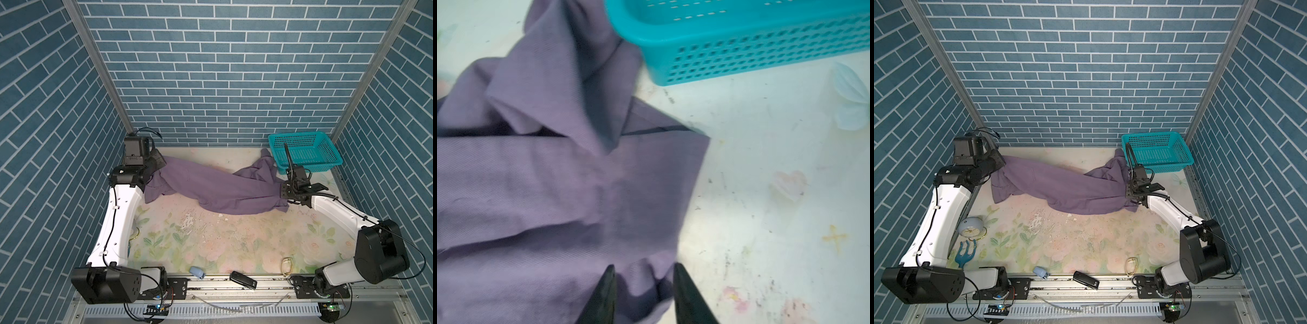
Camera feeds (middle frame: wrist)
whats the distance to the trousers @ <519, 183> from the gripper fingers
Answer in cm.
12.7 cm.

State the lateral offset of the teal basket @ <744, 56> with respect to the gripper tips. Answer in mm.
Right by 104 mm.

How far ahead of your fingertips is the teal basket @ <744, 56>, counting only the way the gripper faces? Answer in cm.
14.5 cm.

